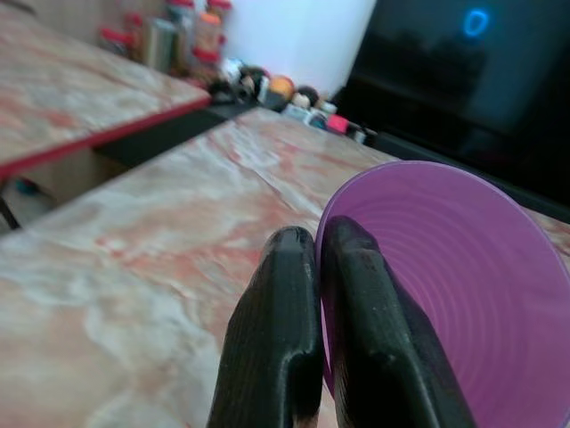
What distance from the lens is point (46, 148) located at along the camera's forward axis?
44.4 cm

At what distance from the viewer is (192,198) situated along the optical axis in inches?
17.12

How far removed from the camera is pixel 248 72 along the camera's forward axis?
1408mm

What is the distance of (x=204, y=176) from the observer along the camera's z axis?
48.9 centimetres

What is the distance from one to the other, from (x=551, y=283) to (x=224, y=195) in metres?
0.39

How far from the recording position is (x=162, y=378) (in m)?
0.24

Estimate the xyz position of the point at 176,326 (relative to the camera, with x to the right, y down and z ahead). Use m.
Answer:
(-0.085, 0.087, 0.277)

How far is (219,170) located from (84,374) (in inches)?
13.13

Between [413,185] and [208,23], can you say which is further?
[208,23]

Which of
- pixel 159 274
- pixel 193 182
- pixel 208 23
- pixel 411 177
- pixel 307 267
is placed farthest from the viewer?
pixel 208 23

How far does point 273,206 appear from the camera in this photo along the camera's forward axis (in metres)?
0.47

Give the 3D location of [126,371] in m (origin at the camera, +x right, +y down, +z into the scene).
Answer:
(-0.107, 0.105, 0.238)

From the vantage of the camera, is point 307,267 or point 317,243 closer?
point 307,267

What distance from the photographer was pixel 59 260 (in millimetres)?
298

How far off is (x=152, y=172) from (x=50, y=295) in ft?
0.73

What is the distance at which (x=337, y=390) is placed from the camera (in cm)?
7.1

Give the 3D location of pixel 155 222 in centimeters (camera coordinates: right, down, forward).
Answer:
(-13.6, 1.0, 37.4)

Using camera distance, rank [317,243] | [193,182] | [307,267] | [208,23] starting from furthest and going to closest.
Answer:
[208,23]
[193,182]
[317,243]
[307,267]

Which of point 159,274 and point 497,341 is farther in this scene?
point 159,274

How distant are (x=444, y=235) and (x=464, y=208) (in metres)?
0.01

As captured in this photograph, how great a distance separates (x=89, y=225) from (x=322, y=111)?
3.815 ft

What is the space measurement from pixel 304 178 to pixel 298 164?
0.06m

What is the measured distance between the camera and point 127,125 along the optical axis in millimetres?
578
